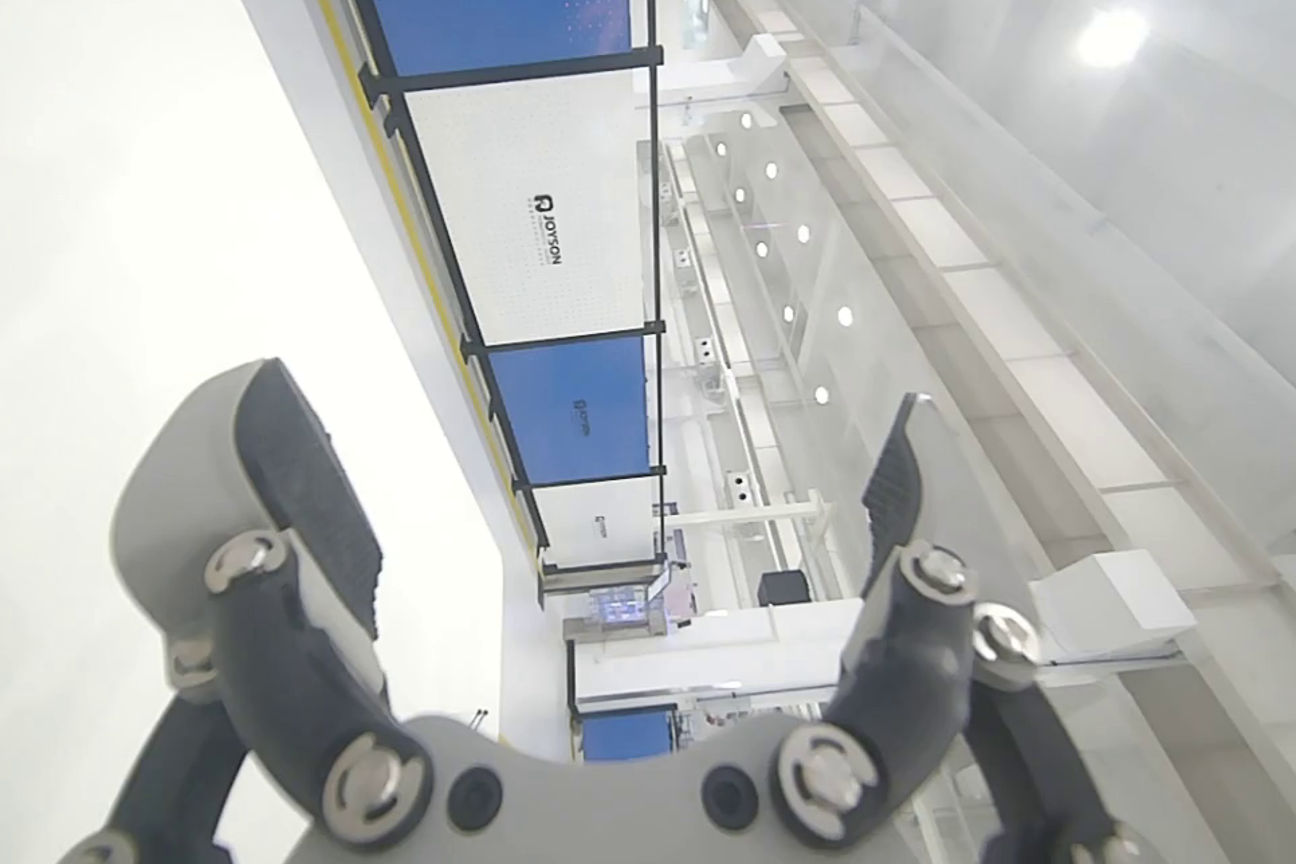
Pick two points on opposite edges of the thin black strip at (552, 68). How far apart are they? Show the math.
Actual size: about 96.9 cm
Edge pixels: (363, 84), (663, 59)
Size in pixels = sqrt((663 - 363)^2 + (84 - 59)^2) = 301 px
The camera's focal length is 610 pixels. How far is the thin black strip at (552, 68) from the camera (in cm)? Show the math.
Distance = focal length * actual size / size in pixels = 610 * 96.9 / 301 = 196.4 cm
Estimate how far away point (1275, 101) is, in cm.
265.3
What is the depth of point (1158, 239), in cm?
327.8
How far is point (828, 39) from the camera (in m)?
5.734
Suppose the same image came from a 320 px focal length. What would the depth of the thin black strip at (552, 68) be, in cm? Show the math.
Distance = focal length * actual size / size in pixels = 320 * 96.9 / 301 = 103.0 cm
